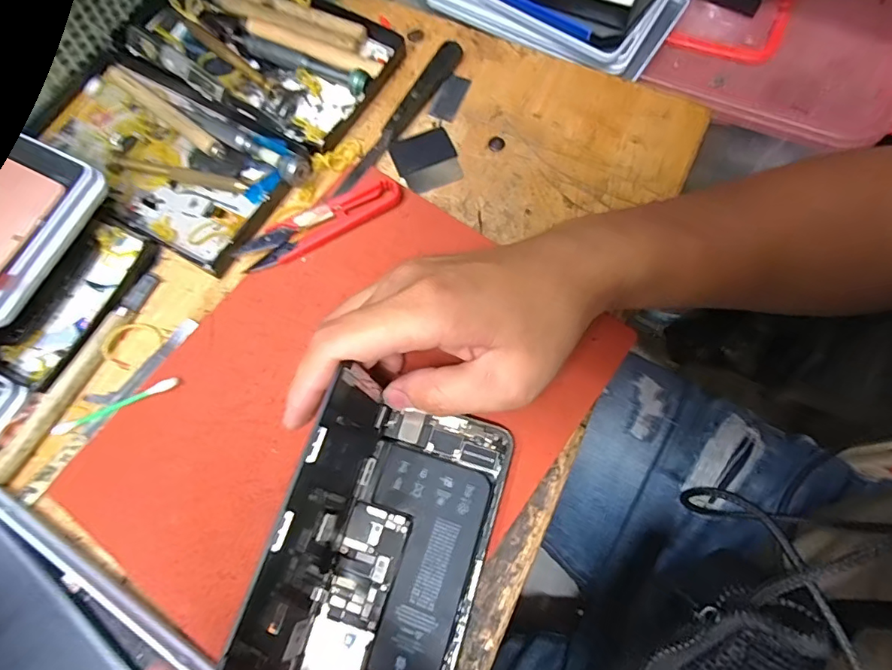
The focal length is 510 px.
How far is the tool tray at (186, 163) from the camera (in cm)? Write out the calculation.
Edges: (57, 96), (268, 219)
True span across the view ≈ 15.2 cm
Span in the image = sqrt((268 - 57)^2 + (219 - 96)^2) = 244 px
Distance = focal length * true span / span in the image = 510 * 15.2 / 244 = 31.8 cm
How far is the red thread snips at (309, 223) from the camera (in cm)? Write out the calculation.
Edges: (245, 271), (402, 188)
True span across the view ≈ 10.6 cm
Span in the image = sqrt((402 - 245)^2 + (271 - 188)^2) = 178 px
Distance = focal length * true span / span in the image = 510 * 10.6 / 178 = 30.4 cm
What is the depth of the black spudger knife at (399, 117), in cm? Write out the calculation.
Edges: (457, 42), (347, 191)
True span across the view ≈ 12.0 cm
Span in the image = sqrt((457 - 347)^2 + (191 - 42)^2) = 185 px
Distance = focal length * true span / span in the image = 510 * 12.0 / 185 = 33.1 cm
